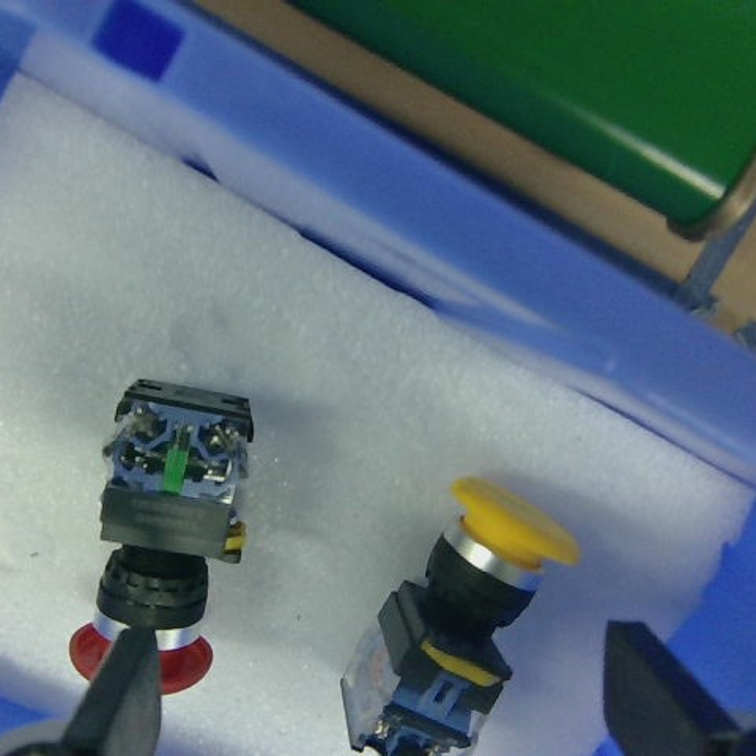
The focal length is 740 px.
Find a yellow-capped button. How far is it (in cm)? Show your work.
Position in the image: (501, 520)
Edge pixels: (452, 491), (572, 563)
Apparent size = √((572 - 452)² + (563 - 491)²) = 140 px
Actual size ≈ 4.0 cm
Depth = focal length × actual size / apparent size = 740 × 4.0 / 140 = 21.1 cm
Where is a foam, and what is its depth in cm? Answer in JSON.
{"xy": [85, 266], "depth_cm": 22.2}
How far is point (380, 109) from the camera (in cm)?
23.2
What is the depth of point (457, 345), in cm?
23.2
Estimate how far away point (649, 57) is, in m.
0.188
